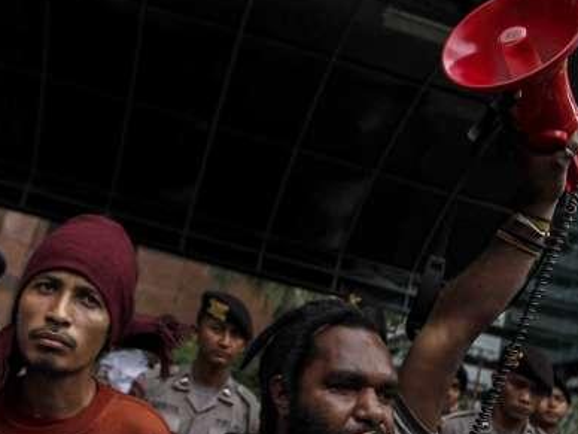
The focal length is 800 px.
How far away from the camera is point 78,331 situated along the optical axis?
5.82 ft

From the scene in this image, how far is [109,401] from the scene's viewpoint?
190cm

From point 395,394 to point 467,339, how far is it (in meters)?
0.18

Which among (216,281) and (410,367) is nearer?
(410,367)

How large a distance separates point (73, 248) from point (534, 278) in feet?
3.32

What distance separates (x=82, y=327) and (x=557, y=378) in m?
4.07

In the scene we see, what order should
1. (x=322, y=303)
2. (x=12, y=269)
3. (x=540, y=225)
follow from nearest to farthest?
(x=540, y=225), (x=322, y=303), (x=12, y=269)

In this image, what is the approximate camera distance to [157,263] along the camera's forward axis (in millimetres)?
22307

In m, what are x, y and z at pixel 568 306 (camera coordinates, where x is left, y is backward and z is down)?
(-15.85, -45.51, 5.08)

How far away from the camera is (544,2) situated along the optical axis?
1653mm

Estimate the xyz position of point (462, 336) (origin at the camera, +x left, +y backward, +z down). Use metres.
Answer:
(-0.32, -1.46, 0.22)

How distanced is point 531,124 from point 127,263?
39.1 inches

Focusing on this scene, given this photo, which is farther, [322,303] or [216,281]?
[216,281]

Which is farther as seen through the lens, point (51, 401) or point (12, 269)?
point (12, 269)

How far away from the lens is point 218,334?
4.58m

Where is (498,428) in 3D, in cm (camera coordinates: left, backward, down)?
(-114, -434, 115)

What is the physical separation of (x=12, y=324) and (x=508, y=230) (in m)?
1.15

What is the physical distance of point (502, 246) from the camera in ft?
4.84

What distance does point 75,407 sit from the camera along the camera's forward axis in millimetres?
1844

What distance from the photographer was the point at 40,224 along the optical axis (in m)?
18.9

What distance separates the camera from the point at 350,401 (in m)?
1.51

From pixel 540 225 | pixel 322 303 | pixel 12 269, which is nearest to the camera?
pixel 540 225

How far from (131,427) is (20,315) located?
1.20 ft
